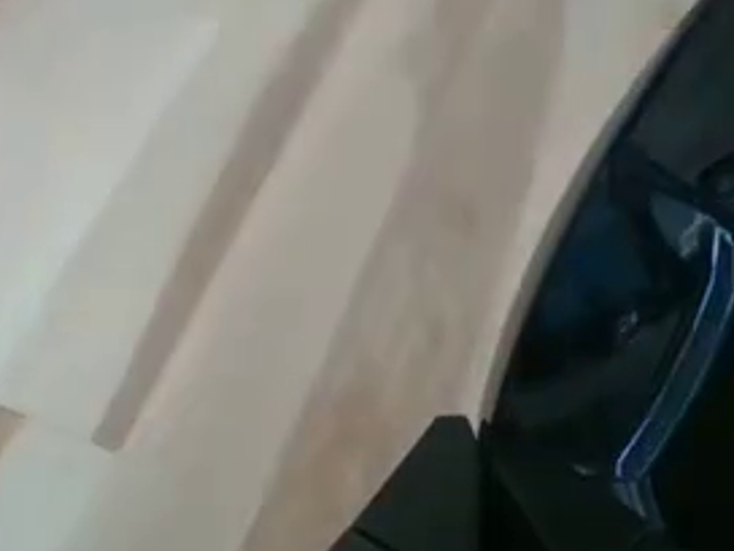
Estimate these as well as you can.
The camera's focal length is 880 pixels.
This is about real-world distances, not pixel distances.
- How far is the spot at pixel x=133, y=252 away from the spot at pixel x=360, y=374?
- 8 cm
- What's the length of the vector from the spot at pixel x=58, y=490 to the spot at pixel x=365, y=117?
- 17 cm
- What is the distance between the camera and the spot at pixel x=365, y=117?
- 34 cm
